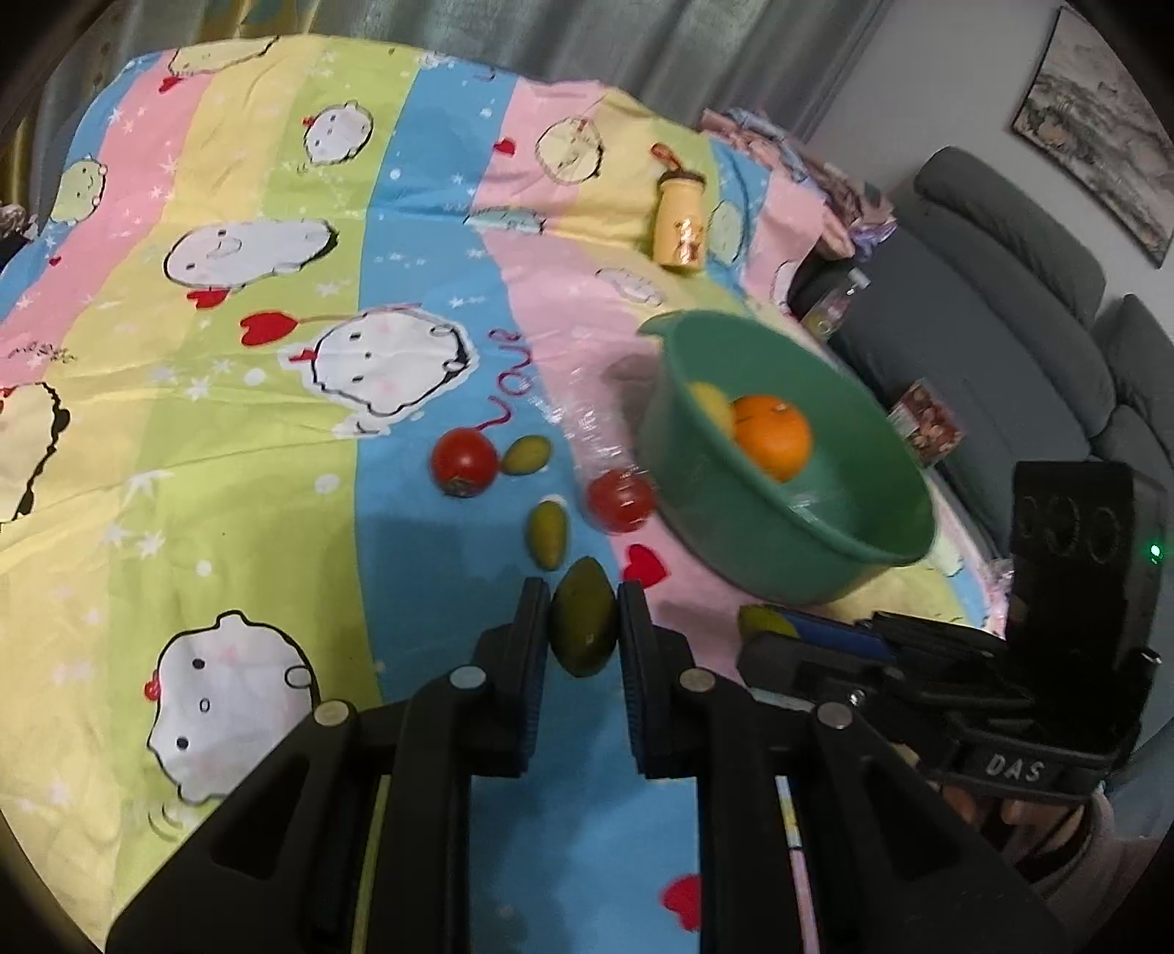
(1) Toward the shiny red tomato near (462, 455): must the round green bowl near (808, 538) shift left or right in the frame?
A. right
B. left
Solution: B.
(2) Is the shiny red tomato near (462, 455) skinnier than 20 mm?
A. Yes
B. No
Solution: B.
